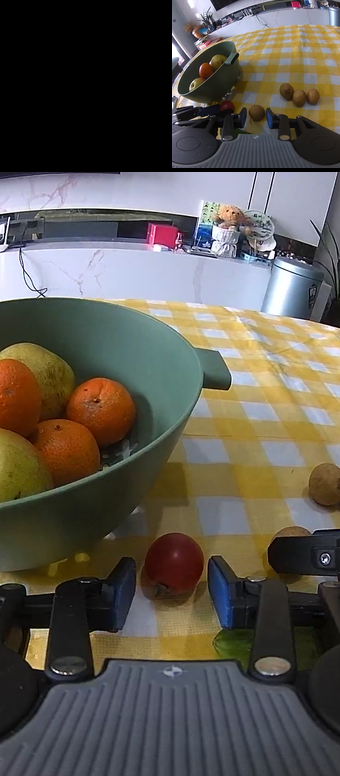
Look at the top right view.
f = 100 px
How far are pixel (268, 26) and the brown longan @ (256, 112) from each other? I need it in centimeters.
166.0
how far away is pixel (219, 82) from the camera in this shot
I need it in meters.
0.183
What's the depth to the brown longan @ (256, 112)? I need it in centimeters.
15.9
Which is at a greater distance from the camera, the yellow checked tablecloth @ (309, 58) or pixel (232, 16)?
pixel (232, 16)
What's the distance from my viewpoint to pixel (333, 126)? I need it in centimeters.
10.9
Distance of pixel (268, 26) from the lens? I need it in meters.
1.440
